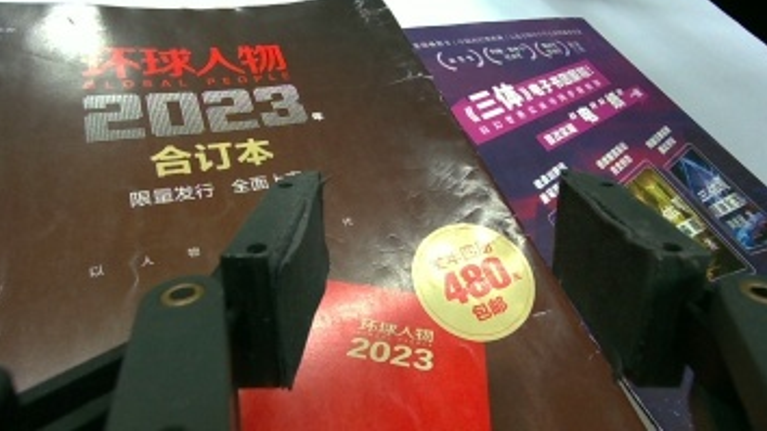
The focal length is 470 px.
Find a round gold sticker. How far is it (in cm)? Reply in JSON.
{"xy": [471, 267], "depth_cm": 16.9}
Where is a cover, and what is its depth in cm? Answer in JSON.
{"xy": [133, 115], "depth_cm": 16.9}
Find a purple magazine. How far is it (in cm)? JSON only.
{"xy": [557, 107], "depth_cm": 25.3}
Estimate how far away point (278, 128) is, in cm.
18.6
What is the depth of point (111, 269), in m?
0.134
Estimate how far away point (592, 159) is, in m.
0.234
